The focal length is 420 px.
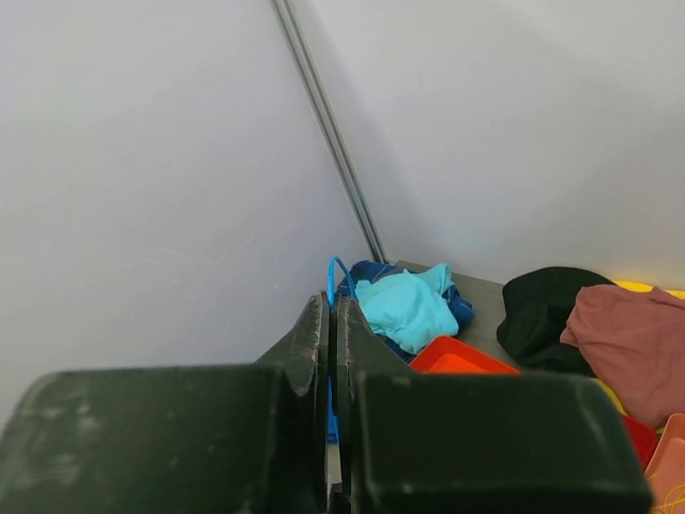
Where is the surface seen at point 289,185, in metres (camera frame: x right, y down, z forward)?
(-0.121, -0.157, 0.934)

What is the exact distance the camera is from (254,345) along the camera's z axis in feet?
3.111

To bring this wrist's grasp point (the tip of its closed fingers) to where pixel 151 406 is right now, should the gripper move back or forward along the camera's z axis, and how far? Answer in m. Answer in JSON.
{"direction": "back", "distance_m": 0.117}

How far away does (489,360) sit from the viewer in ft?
2.450

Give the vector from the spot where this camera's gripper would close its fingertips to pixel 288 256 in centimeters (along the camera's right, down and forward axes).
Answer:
(-12.5, -1.8, 81.9)

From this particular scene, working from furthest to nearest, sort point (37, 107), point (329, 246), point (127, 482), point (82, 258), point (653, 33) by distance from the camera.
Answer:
point (329, 246), point (82, 258), point (37, 107), point (653, 33), point (127, 482)

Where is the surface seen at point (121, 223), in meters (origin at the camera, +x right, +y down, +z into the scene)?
(-0.377, -0.056, 0.706)

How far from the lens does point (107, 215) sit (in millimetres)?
688

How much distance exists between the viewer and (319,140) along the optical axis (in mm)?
967

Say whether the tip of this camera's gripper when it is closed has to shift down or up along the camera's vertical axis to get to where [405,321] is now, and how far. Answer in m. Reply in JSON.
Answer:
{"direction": "down", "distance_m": 0.111}

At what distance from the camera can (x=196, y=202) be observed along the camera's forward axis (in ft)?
2.593

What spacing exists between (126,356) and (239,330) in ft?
0.755

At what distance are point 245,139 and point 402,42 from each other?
13.72 inches

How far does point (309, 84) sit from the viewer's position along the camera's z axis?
0.902 meters

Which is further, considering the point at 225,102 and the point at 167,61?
the point at 225,102

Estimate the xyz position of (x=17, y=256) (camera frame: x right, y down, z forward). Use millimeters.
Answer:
(-484, 0, 615)

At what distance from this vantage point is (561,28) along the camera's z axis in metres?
0.555

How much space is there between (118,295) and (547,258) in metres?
0.797

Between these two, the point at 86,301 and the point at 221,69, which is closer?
the point at 86,301

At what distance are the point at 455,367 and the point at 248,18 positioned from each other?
2.547 ft

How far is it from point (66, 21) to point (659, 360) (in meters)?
0.981

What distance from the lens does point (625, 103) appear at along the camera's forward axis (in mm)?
561

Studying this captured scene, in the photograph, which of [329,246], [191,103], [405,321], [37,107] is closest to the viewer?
[37,107]

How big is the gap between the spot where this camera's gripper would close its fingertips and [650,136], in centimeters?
62.0

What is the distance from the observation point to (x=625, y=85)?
0.548 meters

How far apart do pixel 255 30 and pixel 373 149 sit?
0.335 m

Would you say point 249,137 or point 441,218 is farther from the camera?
point 441,218
